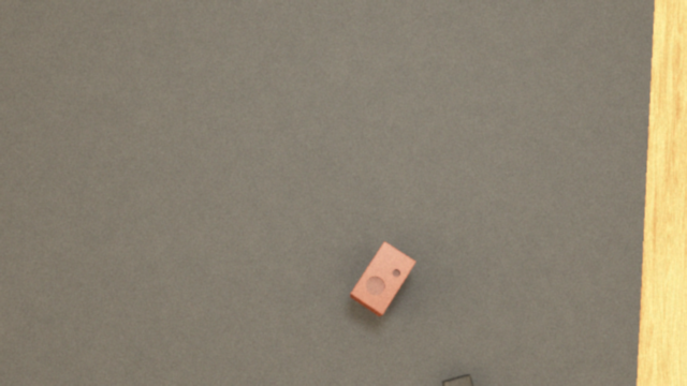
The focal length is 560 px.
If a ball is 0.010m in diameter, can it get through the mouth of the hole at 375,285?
yep
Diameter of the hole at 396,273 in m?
approximately 0.008m
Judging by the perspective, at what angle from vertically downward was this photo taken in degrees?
approximately 14°
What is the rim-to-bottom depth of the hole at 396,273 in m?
approximately 0.007m
